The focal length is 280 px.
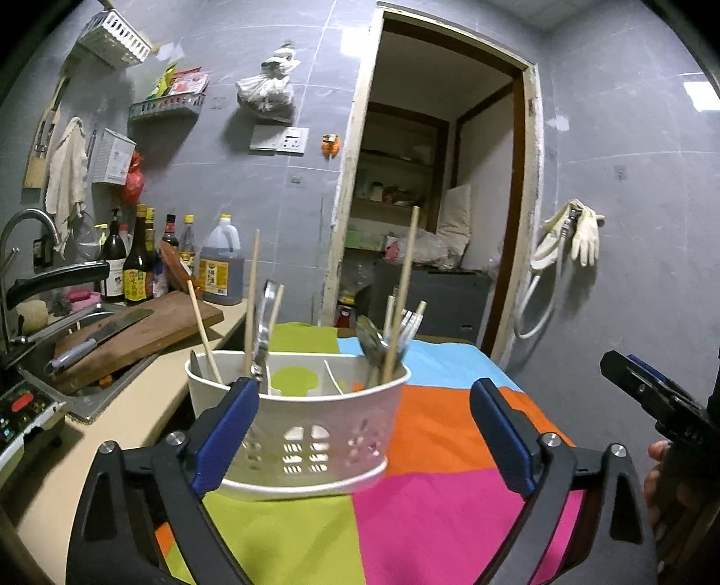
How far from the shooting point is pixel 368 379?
25.8 cm

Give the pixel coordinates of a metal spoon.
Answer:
(371, 347)

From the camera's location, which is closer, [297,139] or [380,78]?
[297,139]

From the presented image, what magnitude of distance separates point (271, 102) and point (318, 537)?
90.2cm

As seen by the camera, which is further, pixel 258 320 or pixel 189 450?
pixel 258 320

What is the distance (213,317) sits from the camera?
46.7 centimetres

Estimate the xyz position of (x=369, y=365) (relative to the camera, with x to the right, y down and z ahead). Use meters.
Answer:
(0.007, 0.058, 0.255)

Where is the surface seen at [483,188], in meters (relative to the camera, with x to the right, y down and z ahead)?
(0.746, -0.705, 1.467)

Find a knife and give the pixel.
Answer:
(99, 338)

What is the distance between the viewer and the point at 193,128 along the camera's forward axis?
25.09 inches

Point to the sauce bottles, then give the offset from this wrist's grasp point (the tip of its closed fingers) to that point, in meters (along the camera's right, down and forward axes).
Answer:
[137, 266], offset (-0.578, -0.132, 0.405)

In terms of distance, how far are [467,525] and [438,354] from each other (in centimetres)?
39.1

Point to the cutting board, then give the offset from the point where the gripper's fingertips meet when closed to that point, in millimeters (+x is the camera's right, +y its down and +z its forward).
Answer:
[180, 324], offset (-326, 3, 290)

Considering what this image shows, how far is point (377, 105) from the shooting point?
1.801 metres

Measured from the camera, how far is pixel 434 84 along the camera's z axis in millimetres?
1570

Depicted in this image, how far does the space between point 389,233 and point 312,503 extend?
2.070m

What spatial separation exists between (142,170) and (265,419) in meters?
0.978

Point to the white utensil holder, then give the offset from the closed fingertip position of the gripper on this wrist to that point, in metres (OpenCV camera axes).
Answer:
(306, 423), offset (-0.040, 0.052, 0.054)

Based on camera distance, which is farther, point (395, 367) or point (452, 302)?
point (452, 302)

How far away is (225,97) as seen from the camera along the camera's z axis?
628 millimetres

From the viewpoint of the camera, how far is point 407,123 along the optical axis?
190.2cm

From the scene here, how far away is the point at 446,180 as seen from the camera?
1.949 meters

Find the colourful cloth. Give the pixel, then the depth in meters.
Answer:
(450, 473), 0.261 meters
